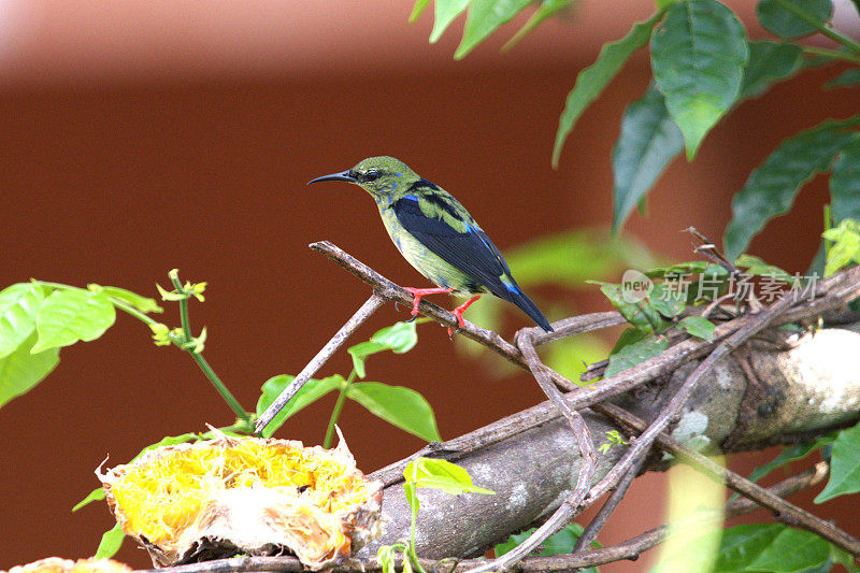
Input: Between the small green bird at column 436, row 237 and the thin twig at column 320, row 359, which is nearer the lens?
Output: Pretty sure it's the thin twig.
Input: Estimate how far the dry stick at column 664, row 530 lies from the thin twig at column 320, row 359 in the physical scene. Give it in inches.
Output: It comes to 7.3 inches.
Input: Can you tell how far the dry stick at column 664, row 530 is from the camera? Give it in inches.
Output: It's about 21.1 inches away.
